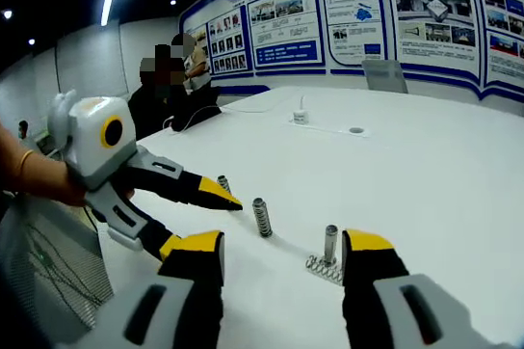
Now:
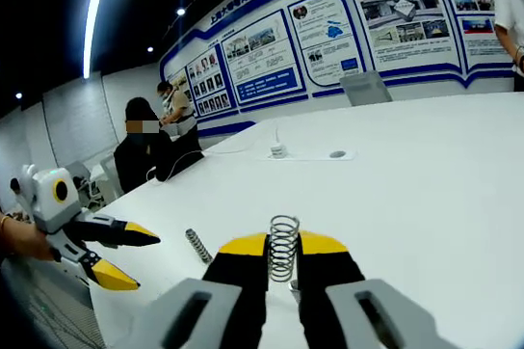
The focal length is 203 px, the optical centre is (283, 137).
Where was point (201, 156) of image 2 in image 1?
[219, 112]
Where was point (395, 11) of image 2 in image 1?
[427, 9]
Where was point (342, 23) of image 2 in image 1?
[372, 8]
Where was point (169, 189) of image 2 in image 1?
[186, 139]
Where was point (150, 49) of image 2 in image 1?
[173, 2]
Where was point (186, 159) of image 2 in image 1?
[203, 112]
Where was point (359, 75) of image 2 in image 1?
[380, 62]
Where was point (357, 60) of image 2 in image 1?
[381, 46]
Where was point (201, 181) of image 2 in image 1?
[221, 135]
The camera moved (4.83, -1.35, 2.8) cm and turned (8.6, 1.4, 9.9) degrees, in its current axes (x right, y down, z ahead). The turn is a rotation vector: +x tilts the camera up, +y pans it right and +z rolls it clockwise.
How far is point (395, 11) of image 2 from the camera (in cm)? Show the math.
In image 1: (427, 9)
Lens distortion: too large to triangulate
Depth by eye ≈ 148.3 cm
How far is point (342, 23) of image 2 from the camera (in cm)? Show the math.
In image 1: (372, 8)
Lens distortion: too large to triangulate
Depth by eye ≈ 182.9 cm
